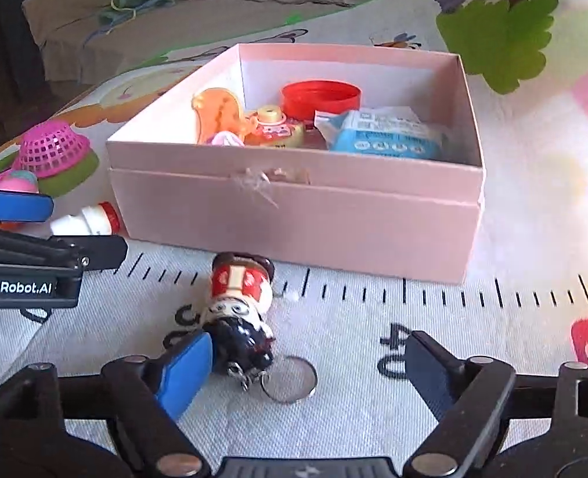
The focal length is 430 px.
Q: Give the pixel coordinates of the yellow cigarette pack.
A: Not in view
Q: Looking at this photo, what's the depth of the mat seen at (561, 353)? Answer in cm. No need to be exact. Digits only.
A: 17
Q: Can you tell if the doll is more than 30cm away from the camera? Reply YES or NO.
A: NO
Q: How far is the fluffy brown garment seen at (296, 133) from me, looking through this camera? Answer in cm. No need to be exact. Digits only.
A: Not in this picture
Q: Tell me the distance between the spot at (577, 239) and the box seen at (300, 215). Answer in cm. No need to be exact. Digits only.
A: 16
